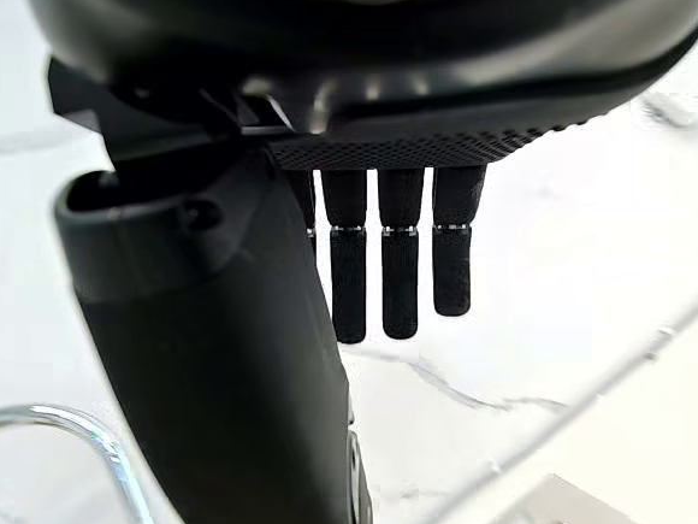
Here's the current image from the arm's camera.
Could you check which is nearer to the camera, the spot at pixel [167, 408] or the spot at pixel [71, 341]?
A: the spot at pixel [71, 341]
B: the spot at pixel [167, 408]
Answer: B
How far into the scene is the spot at pixel [675, 168], counting from the camera?
A: 55 mm
B: 105 mm
C: 204 mm
D: 395 mm
Answer: D
Depth order question: does the spot at pixel [650, 505] come after the spot at pixel [112, 410] going away from the camera?
A: No
B: Yes
Answer: A
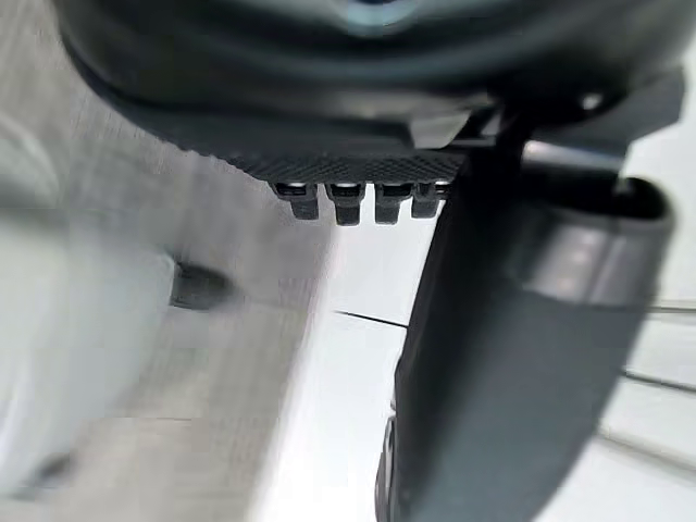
Could you check which is nearer to the camera, the spot at pixel [319, 398] or the spot at pixel [157, 58]?
A: the spot at pixel [319, 398]
B: the spot at pixel [157, 58]
Answer: B
How far into the scene is the spot at pixel [637, 46], counting from the camera?
A: 87 mm
B: 43 mm
Answer: B
Depth order question: does the spot at pixel [265, 272] come after the spot at pixel [298, 69] going away from the camera?
A: Yes
B: No
Answer: A
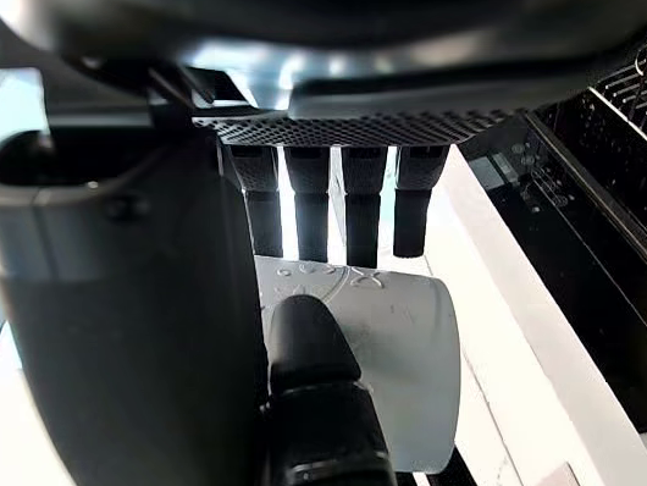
Could you check which is nearer to the camera, the spot at pixel [176, 261] or the spot at pixel [370, 252]?
A: the spot at pixel [370, 252]
B: the spot at pixel [176, 261]
Answer: B
How far into the scene is the spot at pixel [514, 281], counting from the camera?
A: 192 mm
B: 357 mm
Answer: B
Depth order question: does the spot at pixel [153, 355] come after the spot at pixel [513, 255] going away from the camera?
A: No
B: Yes
Answer: A
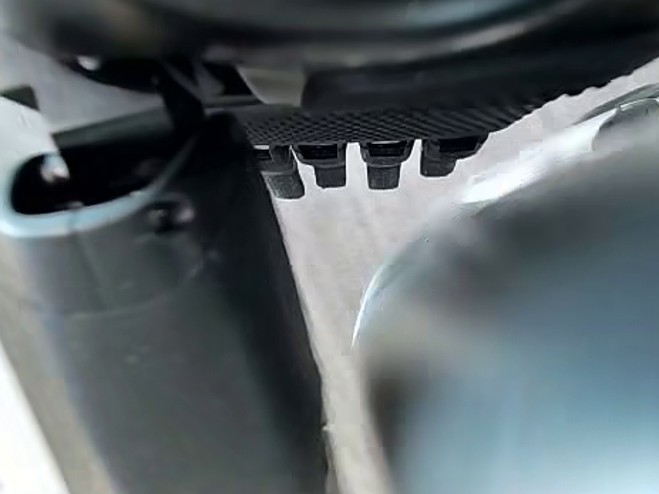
Could you check which is nearer to the camera, the spot at pixel [511, 258] or the spot at pixel [155, 321]?
A: the spot at pixel [155, 321]
B: the spot at pixel [511, 258]
Answer: A
How far into the scene is the spot at pixel [249, 386], counting from the camera?
A: 62 mm
B: 90 mm
Answer: A
Depth order question: does the spot at pixel [436, 379] come after the spot at pixel [94, 446] going away from the camera?
A: No
B: Yes
Answer: B
